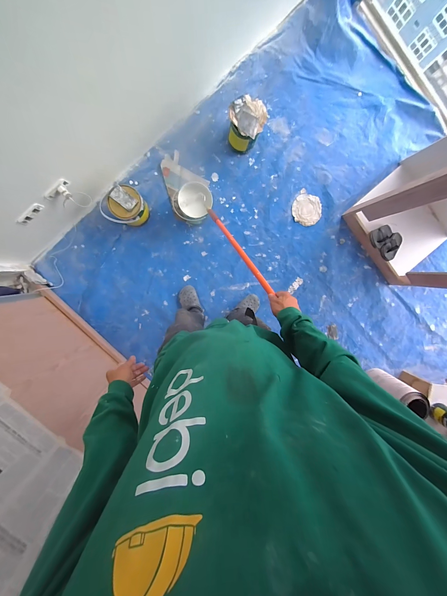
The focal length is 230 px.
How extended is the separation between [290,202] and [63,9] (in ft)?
4.164

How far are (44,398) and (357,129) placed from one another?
80.30 inches

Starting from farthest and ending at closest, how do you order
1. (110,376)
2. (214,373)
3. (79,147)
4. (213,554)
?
(79,147) > (110,376) > (214,373) > (213,554)

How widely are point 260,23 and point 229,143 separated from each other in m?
0.582

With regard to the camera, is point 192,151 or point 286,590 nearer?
point 286,590

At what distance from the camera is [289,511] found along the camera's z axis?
6.72 inches

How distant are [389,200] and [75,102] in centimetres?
156.2

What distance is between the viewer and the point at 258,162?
132.4 cm

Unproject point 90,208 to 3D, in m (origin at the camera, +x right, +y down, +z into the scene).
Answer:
(-0.765, -0.513, 1.310)

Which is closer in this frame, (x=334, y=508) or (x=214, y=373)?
(x=334, y=508)

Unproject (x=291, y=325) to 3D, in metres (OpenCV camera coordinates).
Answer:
(0.159, 0.065, 0.537)

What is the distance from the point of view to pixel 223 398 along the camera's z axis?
0.298m

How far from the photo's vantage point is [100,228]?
4.225ft

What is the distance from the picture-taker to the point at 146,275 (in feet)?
4.353

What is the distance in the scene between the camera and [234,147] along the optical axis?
1248mm

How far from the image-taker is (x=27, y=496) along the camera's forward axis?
548mm

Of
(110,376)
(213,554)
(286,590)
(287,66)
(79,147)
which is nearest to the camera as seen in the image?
(286,590)

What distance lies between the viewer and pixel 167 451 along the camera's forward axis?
0.783ft

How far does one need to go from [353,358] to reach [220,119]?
1.387 m

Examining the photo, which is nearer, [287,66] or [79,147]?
[79,147]

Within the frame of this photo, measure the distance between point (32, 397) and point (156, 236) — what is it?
925 millimetres

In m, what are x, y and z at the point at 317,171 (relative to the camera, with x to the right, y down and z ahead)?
(0.566, -0.761, 1.370)

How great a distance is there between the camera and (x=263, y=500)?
0.597ft
